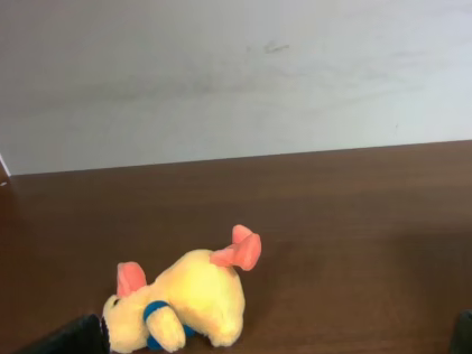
* **left or right from the jaws to the plush animal:** left
* **gripper approach distance the plush animal (centimetres):** 14.9
